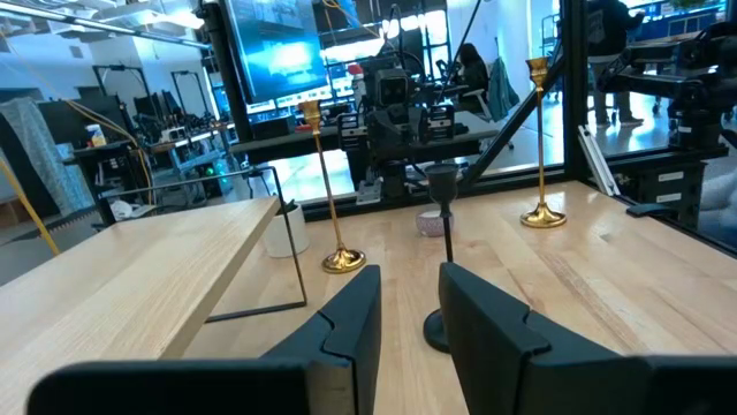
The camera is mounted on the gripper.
lateral delta fingertips to the gold holder at (343,261)
[A] right 5.3 centimetres
[B] left 5.3 centimetres

[B]

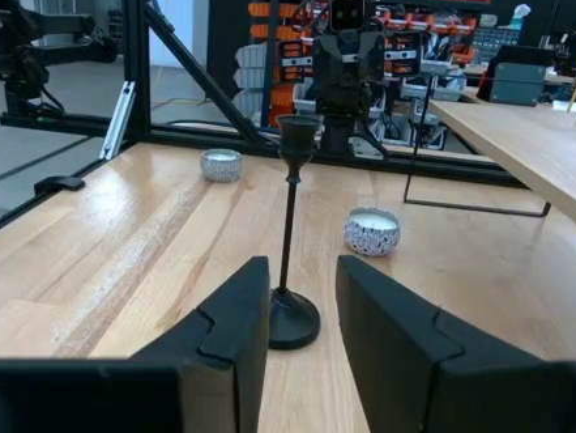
lateral delta fingertips to the small round patterned candle bowl at (372,225)
[A] left 10.8 centimetres
[B] right 10.8 centimetres

[B]

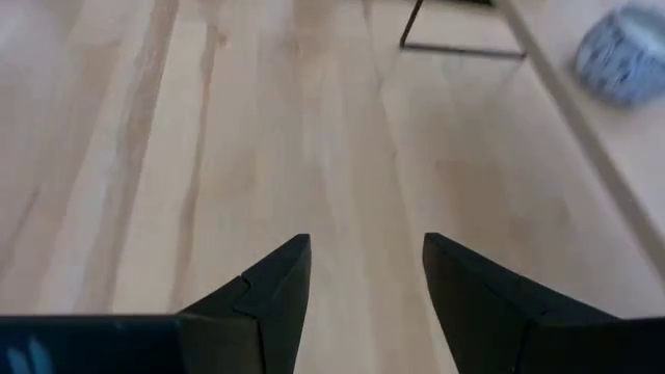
lateral delta fingertips to the small speckled bowl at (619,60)
[A] right 15.7 centimetres
[B] left 15.7 centimetres

[A]

